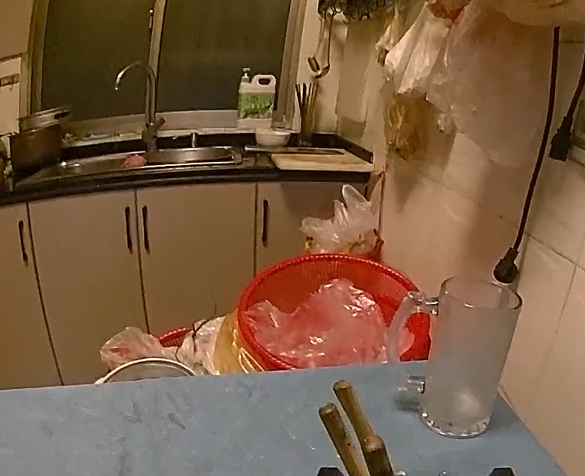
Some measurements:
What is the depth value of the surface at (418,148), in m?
Around 1.019 m
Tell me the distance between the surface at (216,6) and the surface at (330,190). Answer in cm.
Around 103.4 cm
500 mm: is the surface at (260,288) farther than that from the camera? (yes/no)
Yes
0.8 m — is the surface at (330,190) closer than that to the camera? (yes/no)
No
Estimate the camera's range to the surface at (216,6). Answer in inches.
Around 71.4 in
